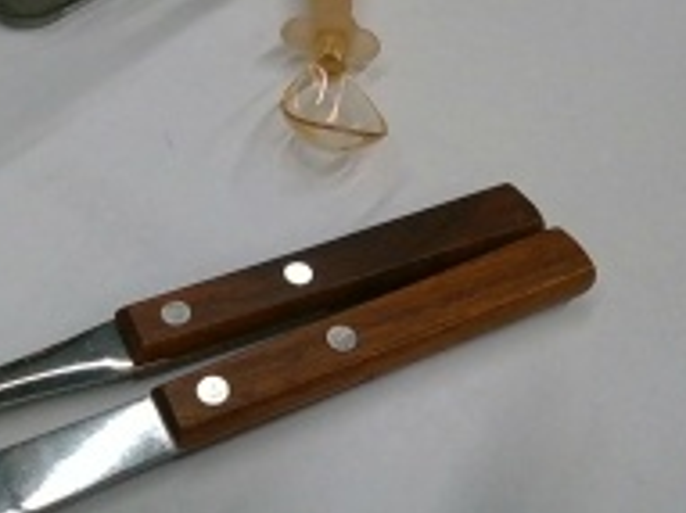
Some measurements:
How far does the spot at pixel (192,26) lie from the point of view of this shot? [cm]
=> 23.0 centimetres
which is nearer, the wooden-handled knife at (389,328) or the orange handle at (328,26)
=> the wooden-handled knife
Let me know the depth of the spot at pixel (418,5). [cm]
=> 25.5 centimetres
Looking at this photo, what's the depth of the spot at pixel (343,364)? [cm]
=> 14.9 centimetres
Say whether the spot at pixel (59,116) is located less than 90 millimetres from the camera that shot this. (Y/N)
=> N
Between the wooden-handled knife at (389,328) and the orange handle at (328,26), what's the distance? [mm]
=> 102 millimetres
